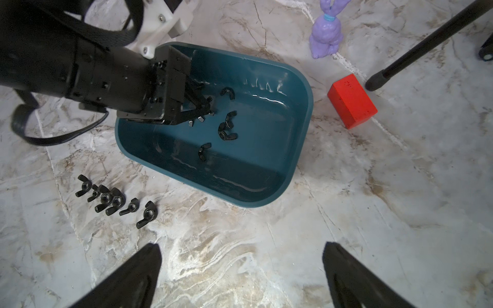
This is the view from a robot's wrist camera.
In the pointing direction, the distance still to close between the jaws and the red block at column 351, row 101 is 162 mm.
Horizontally, the red block at column 351, row 101 is offset from the gripper to the right.
